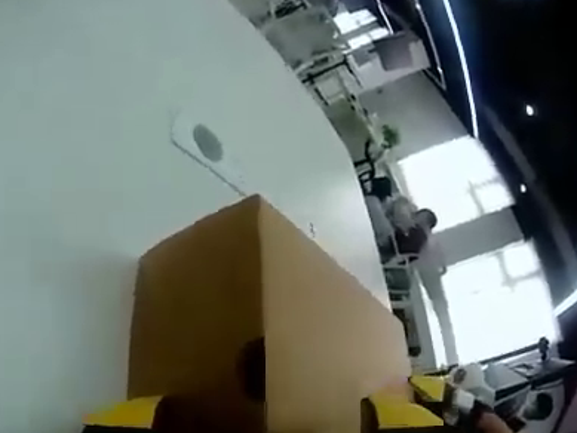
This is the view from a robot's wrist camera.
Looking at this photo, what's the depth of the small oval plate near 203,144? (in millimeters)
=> 309
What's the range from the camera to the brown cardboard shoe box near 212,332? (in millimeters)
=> 121
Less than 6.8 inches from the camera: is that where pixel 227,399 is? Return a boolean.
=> True
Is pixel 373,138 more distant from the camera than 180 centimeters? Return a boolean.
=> True
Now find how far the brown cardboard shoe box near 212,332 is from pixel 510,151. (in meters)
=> 5.505
